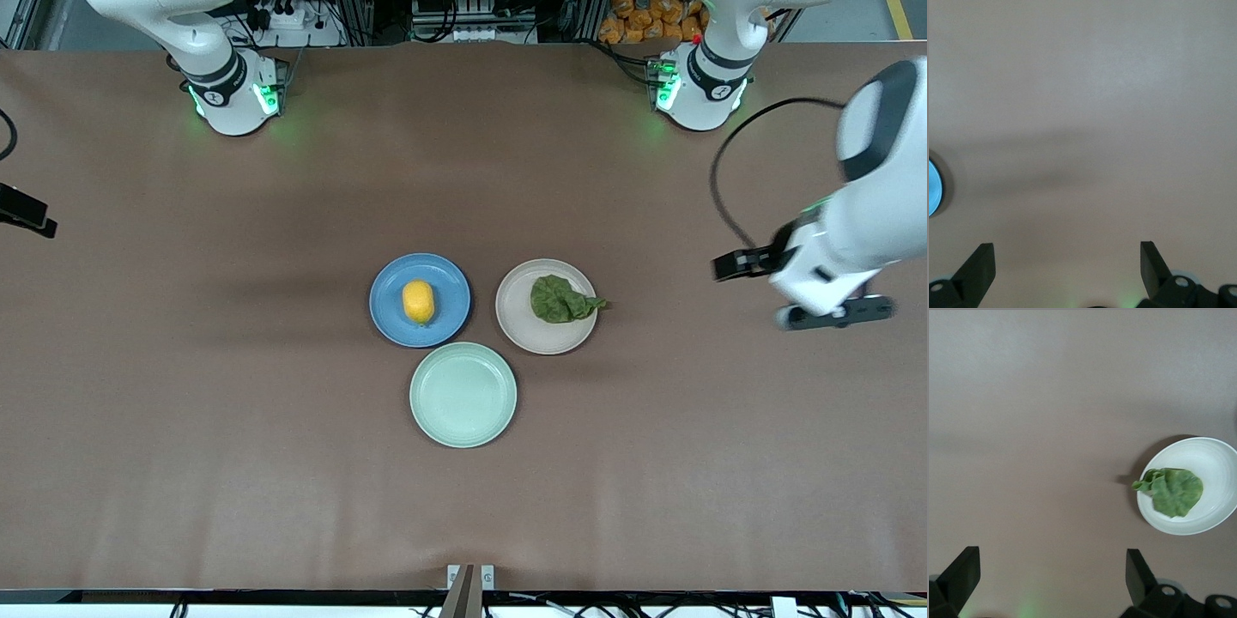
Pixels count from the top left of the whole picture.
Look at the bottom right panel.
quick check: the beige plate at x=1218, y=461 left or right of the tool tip Right
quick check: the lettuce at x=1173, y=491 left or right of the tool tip Right
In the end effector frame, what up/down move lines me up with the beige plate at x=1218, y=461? 1.9 in up
